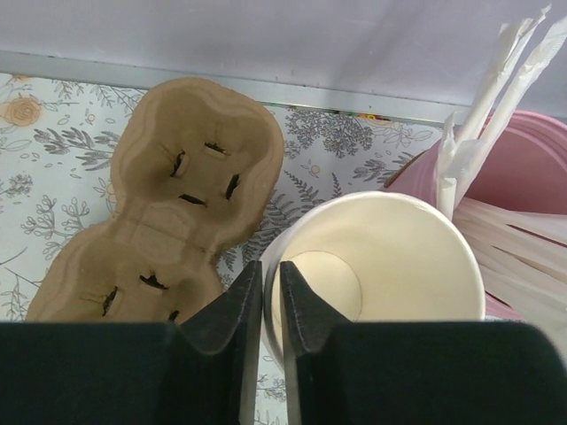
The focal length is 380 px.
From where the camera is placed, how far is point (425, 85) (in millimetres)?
357

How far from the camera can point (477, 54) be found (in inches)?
12.11

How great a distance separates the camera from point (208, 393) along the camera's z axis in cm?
5.1

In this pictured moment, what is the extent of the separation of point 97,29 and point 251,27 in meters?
0.12

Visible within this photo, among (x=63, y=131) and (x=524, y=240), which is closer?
(x=524, y=240)

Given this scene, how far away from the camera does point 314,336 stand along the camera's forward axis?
75 mm

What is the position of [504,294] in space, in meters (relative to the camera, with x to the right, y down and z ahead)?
(0.095, 0.035, 0.164)

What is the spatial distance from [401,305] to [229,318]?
13.2cm

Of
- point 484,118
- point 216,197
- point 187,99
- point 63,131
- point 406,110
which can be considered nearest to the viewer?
point 484,118

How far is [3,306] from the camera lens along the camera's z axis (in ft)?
0.95

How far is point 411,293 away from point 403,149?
0.20 meters

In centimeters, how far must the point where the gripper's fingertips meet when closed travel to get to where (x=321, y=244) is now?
6.8

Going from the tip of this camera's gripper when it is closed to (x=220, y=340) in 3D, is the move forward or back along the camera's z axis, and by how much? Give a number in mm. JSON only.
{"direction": "back", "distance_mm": 78}

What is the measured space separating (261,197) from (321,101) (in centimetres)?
15.3

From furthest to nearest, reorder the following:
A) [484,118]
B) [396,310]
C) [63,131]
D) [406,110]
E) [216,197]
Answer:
[406,110]
[63,131]
[216,197]
[396,310]
[484,118]

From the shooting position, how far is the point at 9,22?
0.30 m

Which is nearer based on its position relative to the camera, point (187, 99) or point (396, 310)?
point (396, 310)

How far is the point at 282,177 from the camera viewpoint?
33.8cm

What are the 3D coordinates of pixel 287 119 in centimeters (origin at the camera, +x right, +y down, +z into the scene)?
(0.3, -8.5, 35.0)

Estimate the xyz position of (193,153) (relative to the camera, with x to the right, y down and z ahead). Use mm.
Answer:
(-70, -46, 296)

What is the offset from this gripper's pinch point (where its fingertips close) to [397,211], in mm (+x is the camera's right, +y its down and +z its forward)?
(57, -21, 27)

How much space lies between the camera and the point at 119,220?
244 millimetres

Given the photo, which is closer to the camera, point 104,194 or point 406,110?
point 104,194

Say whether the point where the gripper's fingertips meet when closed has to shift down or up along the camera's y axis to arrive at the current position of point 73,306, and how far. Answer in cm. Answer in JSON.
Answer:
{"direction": "down", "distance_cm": 4.0}

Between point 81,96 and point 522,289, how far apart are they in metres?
0.35

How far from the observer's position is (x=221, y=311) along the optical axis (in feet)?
0.30

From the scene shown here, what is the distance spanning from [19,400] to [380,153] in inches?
13.75
